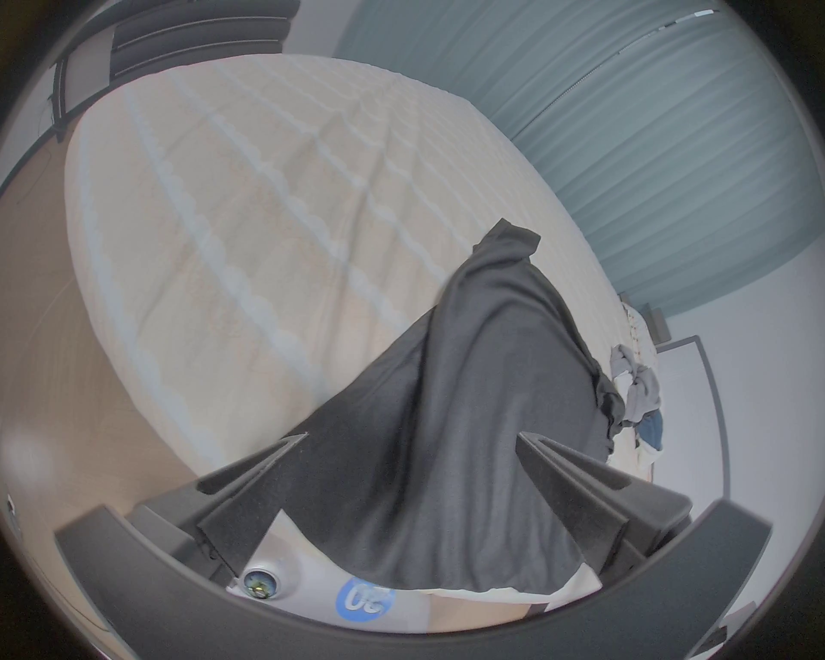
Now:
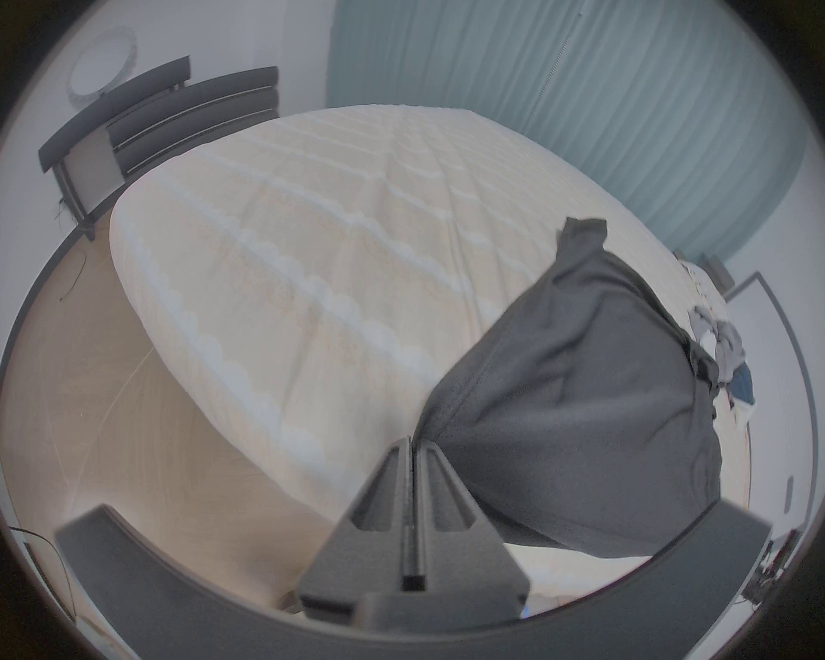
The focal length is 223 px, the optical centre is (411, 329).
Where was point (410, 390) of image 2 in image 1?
[245, 337]
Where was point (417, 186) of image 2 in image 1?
[350, 149]
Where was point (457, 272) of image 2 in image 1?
[342, 239]
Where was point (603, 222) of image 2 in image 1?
[537, 237]
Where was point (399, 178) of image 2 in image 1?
[335, 138]
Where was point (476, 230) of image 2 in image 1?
[388, 205]
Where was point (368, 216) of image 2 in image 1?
[279, 168]
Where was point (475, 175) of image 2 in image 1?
[424, 156]
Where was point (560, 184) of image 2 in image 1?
[520, 193]
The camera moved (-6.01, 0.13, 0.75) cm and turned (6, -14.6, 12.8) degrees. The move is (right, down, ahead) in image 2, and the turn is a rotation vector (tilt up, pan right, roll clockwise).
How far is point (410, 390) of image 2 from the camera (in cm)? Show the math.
In image 1: (245, 337)
Lens distortion: too large to triangulate
Depth by eye: about 12.1 cm
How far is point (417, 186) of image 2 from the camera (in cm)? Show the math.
In image 1: (350, 149)
Lens distortion: too large to triangulate
Depth by eye: about 23.1 cm
